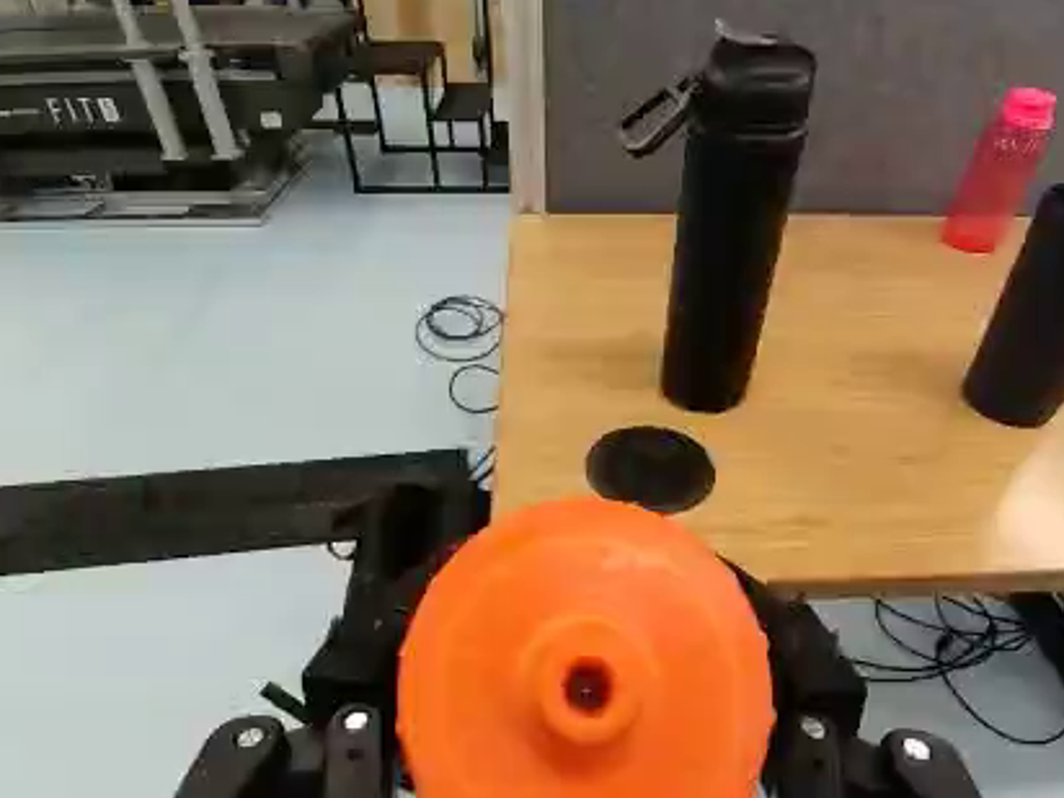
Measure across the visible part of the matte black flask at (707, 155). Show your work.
Physical size ≈ 21.5 cm
Edge pixels: (661, 359), (736, 32)
Size in the image = √((736 - 661)² + (359 - 32)²) = 335 px
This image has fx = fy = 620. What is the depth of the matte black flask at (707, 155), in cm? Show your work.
Depth = focal length · physical size / size in the image = 620 · 21.5 / 335 = 39.8 cm
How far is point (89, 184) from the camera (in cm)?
262.9
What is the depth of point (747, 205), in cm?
38.2
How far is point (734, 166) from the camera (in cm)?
36.7
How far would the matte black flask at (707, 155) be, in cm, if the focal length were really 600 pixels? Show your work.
Depth = focal length · physical size / size in the image = 600 · 21.5 / 335 = 38.5 cm
